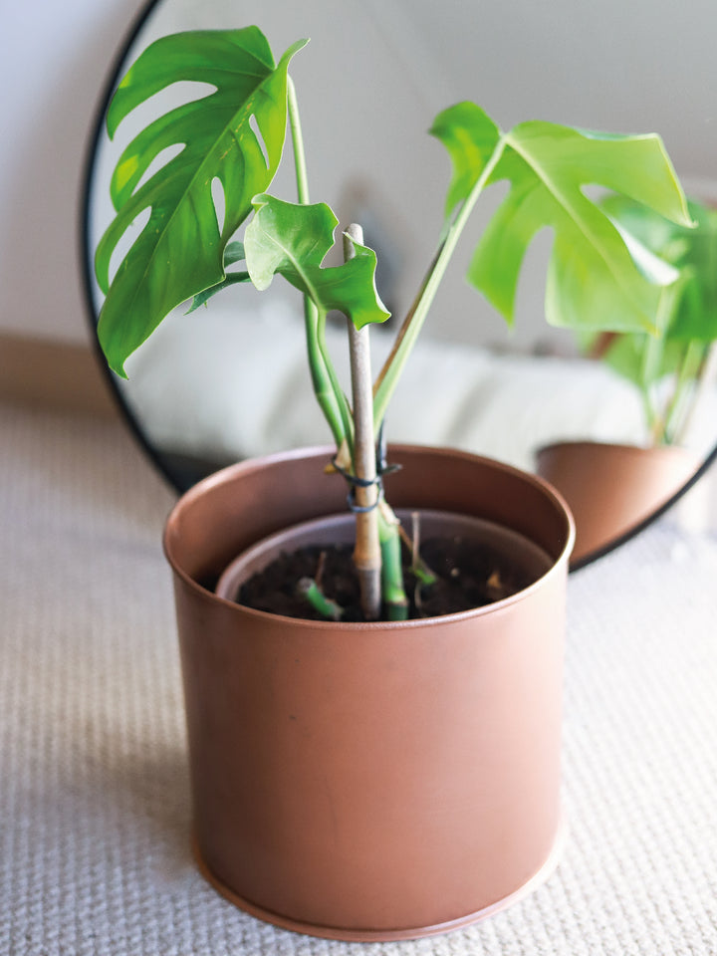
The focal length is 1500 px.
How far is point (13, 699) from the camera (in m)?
0.825
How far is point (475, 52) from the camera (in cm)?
84.3
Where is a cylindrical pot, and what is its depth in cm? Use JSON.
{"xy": [371, 714], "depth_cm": 60.2}
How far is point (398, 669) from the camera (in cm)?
59.5
